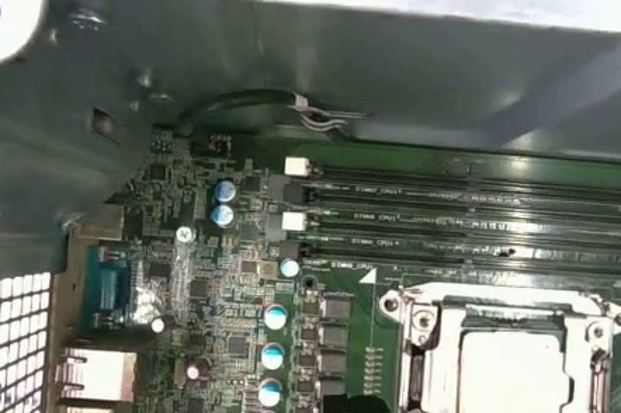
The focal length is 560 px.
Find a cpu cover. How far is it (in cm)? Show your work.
Pixel: (502, 298)
Edge pixels: (402, 373), (609, 385)
Apparent span = √((609 − 402)² + (385 − 373)²) = 207 px
Actual span ≈ 8.1 cm
Distance from the camera = focal length × actual span / apparent span = 560 × 8.1 / 207 = 21.9 cm
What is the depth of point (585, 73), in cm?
12.8
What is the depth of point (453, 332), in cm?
21.3
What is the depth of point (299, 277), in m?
0.22
